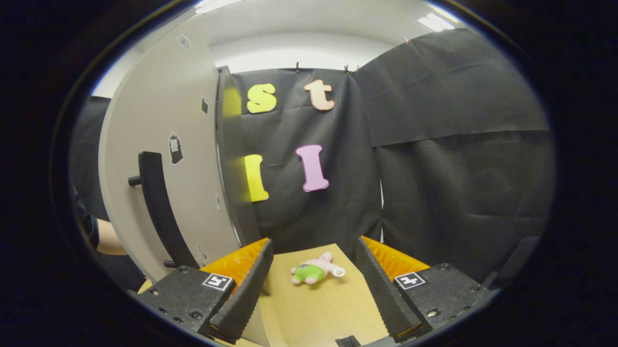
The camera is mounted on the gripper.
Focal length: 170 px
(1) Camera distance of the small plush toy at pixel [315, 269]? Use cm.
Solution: 50.2 cm
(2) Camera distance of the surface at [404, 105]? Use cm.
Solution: 67.6 cm
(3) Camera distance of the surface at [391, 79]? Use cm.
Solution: 69.7 cm
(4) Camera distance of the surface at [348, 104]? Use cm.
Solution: 99.3 cm
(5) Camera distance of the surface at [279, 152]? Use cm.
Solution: 93.2 cm
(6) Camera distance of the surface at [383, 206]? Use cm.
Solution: 92.3 cm
